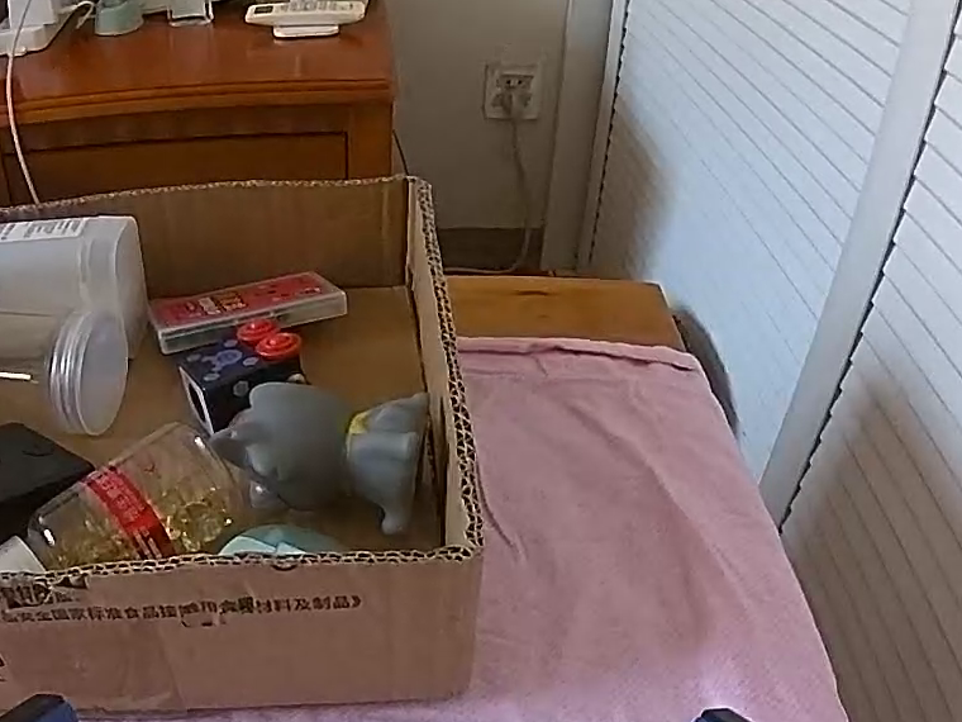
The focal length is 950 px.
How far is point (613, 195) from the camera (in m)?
1.284
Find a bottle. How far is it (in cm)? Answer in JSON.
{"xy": [167, 499], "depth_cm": 30.9}
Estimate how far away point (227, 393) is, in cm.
36.8
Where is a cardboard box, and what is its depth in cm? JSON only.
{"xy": [196, 631], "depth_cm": 27.6}
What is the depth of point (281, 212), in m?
0.443
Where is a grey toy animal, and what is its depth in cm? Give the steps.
Position in the image: (301, 449)
Opposite edges: (219, 430), (418, 467)
Span in the image = √((418 − 219)² + (467 − 430)²) = 202 px
True span ≈ 7.2 cm
Depth = focal length × true span ÷ span in the image = 950 × 7.2 ÷ 202 = 33.9 cm
